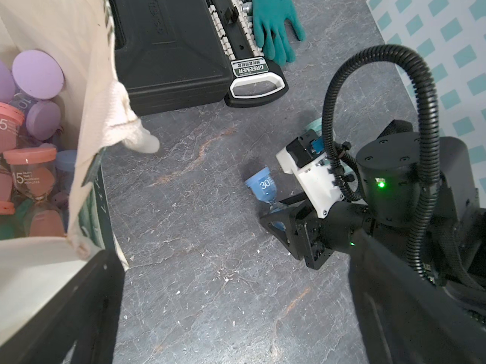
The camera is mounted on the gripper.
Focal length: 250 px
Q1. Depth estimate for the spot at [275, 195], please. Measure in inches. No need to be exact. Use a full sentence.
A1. The spot at [275, 195] sits 18 inches from the camera.

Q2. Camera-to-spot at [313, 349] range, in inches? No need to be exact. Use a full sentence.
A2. The distance from the camera to the spot at [313, 349] comes out to 16 inches.

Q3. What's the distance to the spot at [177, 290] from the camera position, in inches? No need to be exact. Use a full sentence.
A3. From the lens, the spot at [177, 290] is about 14 inches away.

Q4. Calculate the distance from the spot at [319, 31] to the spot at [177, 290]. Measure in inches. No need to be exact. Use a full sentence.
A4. Measured in 3D, the distance from the spot at [319, 31] to the spot at [177, 290] is 24 inches.

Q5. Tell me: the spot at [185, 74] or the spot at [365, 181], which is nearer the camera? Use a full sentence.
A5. Looking at the spot at [185, 74] and the spot at [365, 181], what sits nearer the lens is the spot at [365, 181].

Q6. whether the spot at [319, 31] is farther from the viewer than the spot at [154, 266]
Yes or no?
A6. yes

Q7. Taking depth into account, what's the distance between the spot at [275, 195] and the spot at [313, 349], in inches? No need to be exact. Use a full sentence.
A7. The Euclidean distance from the spot at [275, 195] to the spot at [313, 349] measures 9 inches.

